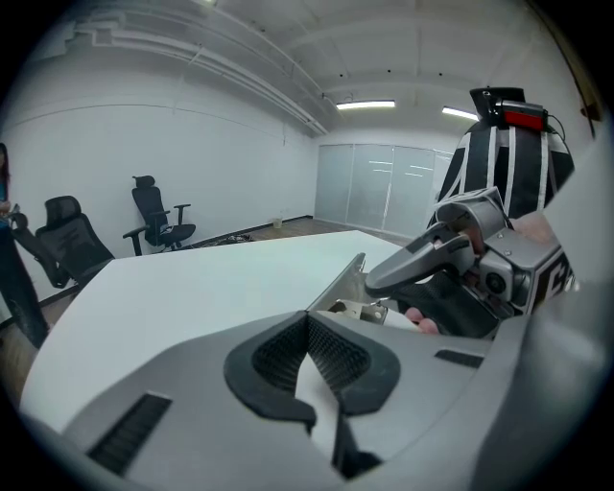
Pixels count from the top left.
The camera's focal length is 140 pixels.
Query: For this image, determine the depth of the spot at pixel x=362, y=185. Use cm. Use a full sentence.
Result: From the lens, the spot at pixel x=362, y=185 is about 365.6 cm away.
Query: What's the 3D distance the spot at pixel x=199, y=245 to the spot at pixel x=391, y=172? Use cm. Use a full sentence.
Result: A string stretched from the spot at pixel x=199, y=245 to the spot at pixel x=391, y=172 would measure 447.8 cm.
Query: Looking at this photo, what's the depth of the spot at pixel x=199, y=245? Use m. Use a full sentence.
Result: From the lens, the spot at pixel x=199, y=245 is about 2.031 m away.
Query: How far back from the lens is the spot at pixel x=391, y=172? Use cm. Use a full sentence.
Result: Relative to the camera, the spot at pixel x=391, y=172 sits at a depth of 315.4 cm.
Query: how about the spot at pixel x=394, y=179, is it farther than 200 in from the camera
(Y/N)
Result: N.
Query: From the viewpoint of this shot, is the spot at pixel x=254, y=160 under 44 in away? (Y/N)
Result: N.
